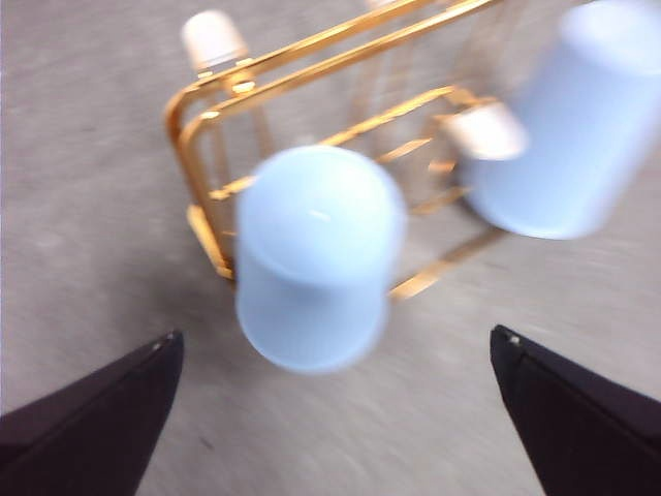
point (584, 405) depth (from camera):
0.092 metres.
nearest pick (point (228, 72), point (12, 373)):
Point (228, 72).
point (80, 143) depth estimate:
0.350 metres.
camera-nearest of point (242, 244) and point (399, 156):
Point (242, 244).
